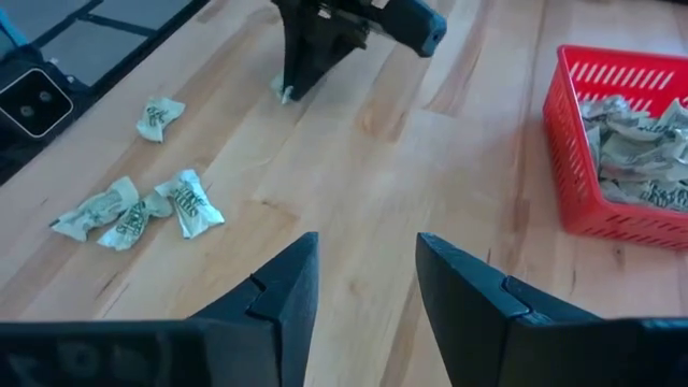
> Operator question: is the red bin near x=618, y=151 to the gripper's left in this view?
no
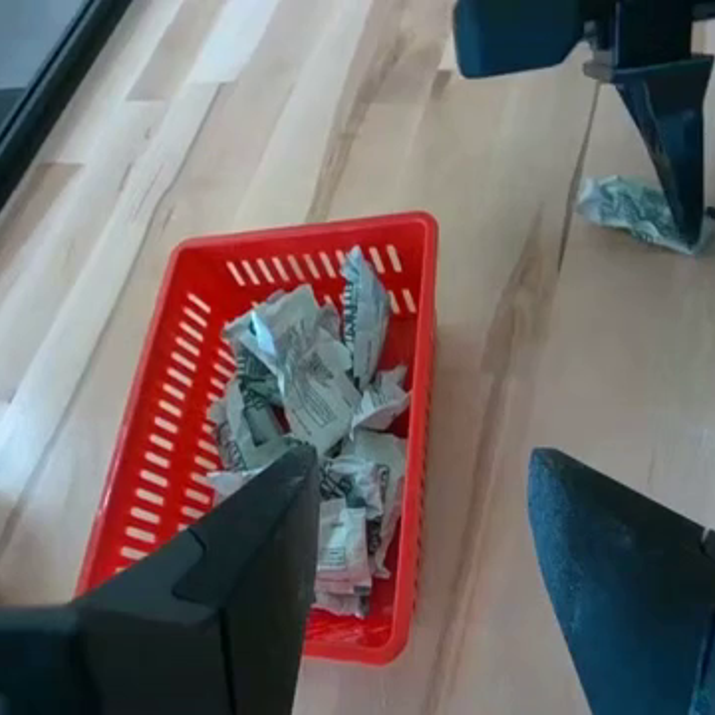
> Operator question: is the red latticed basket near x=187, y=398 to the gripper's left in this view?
yes
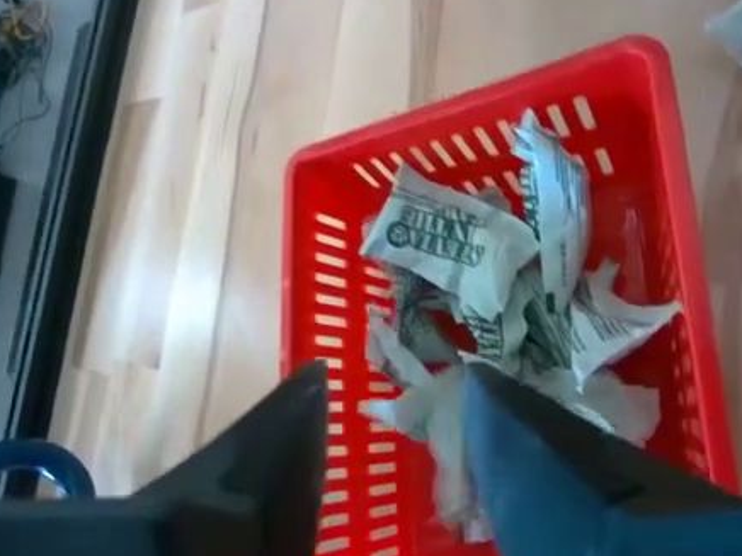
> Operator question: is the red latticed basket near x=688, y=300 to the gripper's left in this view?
no
